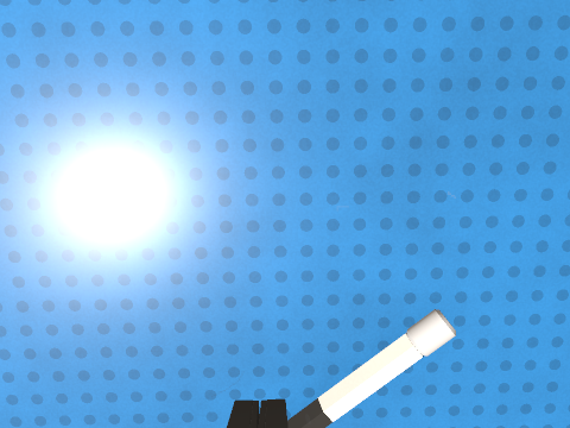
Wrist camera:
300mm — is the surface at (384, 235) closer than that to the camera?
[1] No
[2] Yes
[2]
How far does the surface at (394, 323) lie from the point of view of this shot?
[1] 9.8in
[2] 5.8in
[2]
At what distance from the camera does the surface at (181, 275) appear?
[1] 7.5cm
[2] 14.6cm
[2]
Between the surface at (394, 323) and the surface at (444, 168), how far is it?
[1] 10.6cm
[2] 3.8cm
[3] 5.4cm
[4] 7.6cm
[3]
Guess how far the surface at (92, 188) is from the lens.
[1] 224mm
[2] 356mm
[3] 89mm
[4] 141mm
[4]
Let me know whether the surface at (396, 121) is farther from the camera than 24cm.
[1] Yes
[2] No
[2]
